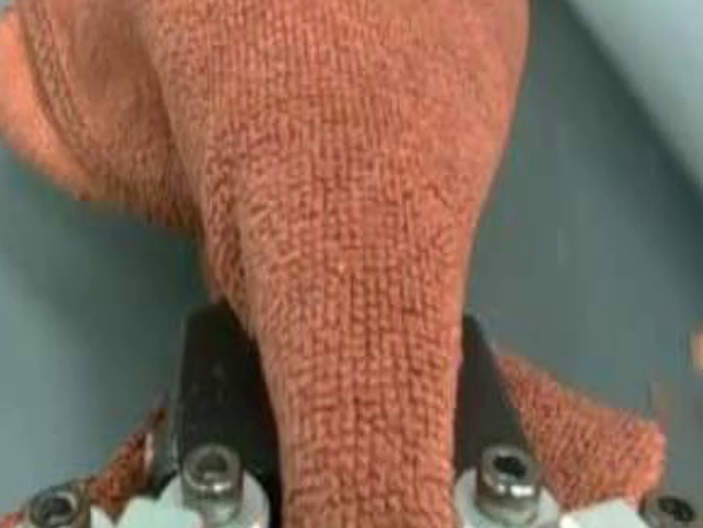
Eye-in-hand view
- spatial distance pixel (76, 29) to pixel (677, 426) (centimetres): 15.0
- pixel (41, 46) depth estimate (centimetres): 15.9
- pixel (677, 426) depth value (centimetres): 19.3
- nearest to cam (pixel (292, 324)|pixel (340, 7)): pixel (292, 324)
- pixel (337, 402) depth from viewpoint (centimetres): 9.8
- pixel (501, 527) distance to camera (centimetres): 9.4
- pixel (76, 29) camera depth (centimetres): 15.2
